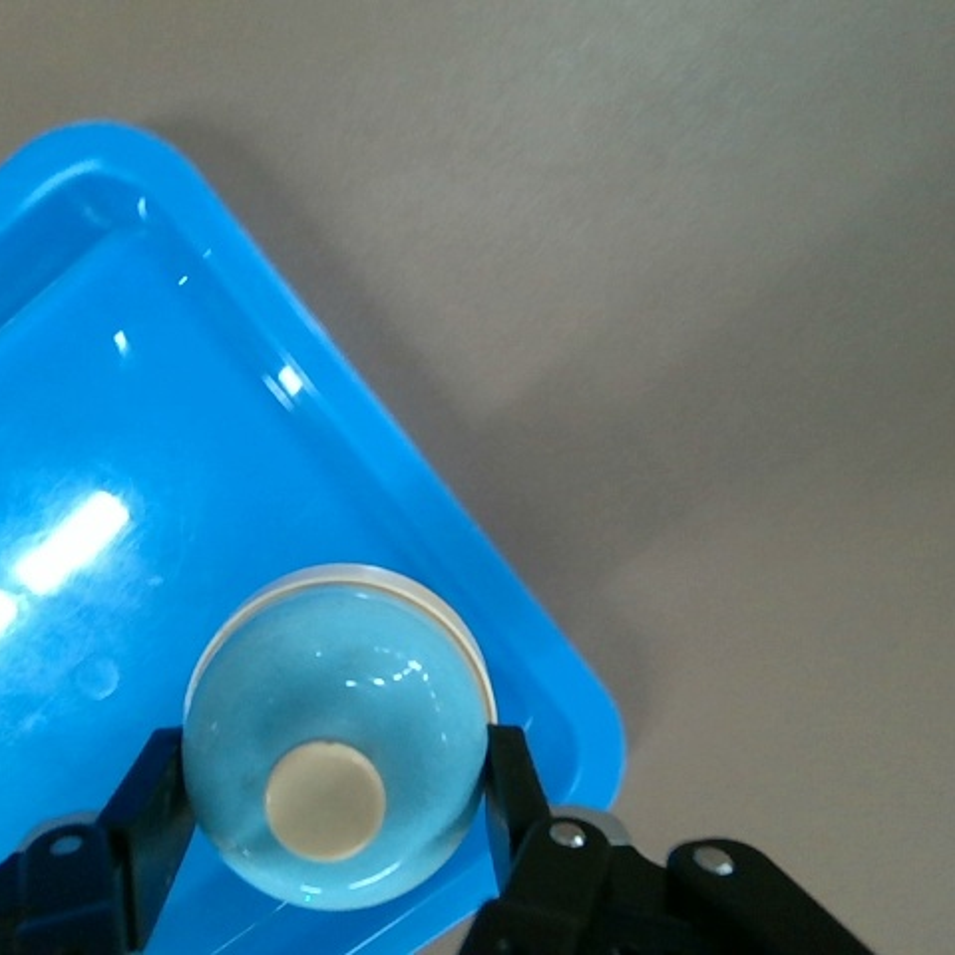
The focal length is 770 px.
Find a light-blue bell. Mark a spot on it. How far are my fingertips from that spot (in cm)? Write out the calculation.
Where the fingertips would meet: pixel (335, 761), depth: about 16.4 cm
Light-blue bell: pixel (335, 739), depth: about 12.8 cm
Ahead = object depth - fingertip depth = 12.8 - 16.4 = -3.6 cm
Right of the fingertips: about 0.2 cm
Down from the fingertips: about -1.7 cm
Straight-line distance = sqrt(ahead^2 + right^2 + down^2) = sqrt((-3.6)^2 + 0.2^2 + (-1.7)^2) = 4.0 cm
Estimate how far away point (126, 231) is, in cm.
24.4
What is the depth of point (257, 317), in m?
0.22
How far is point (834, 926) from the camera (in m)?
0.09
